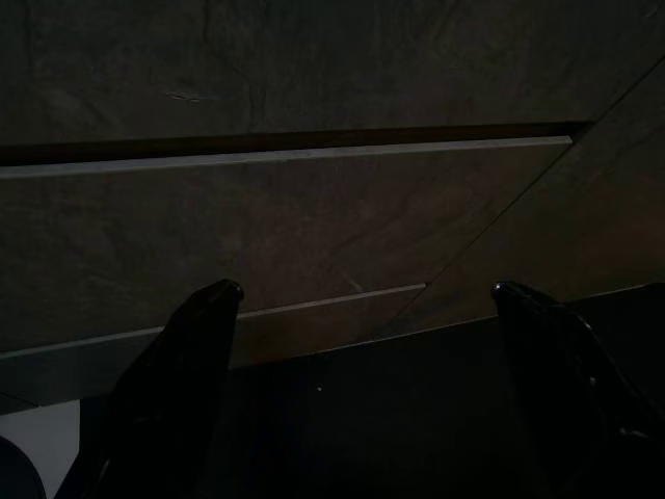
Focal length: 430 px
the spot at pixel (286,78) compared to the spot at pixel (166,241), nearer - the spot at pixel (286,78)
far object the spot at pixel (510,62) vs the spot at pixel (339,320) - the spot at pixel (339,320)
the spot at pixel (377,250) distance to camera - 39.2cm
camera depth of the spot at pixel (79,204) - 23.5cm
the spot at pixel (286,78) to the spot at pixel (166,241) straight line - 15.6cm
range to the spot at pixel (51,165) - 20.7cm
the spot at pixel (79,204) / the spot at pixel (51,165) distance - 3.2cm
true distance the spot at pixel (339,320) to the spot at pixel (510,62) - 42.1cm
